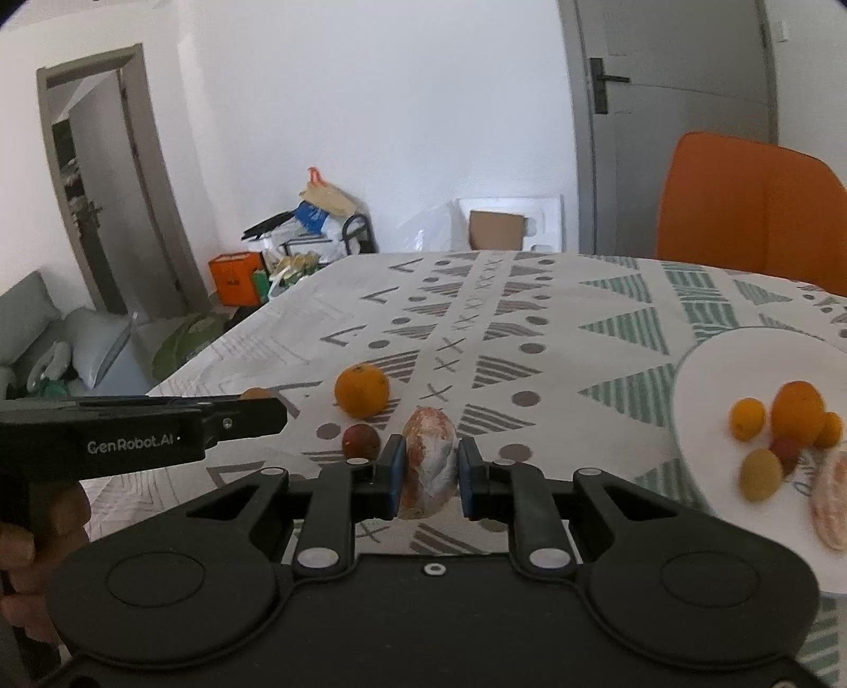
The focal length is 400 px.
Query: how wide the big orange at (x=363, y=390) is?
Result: About 1.5 inches.
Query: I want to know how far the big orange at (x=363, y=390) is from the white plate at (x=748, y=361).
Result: I'd say 10.4 inches.
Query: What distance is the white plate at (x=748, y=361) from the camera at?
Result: It's roughly 8.1 inches from the lens.
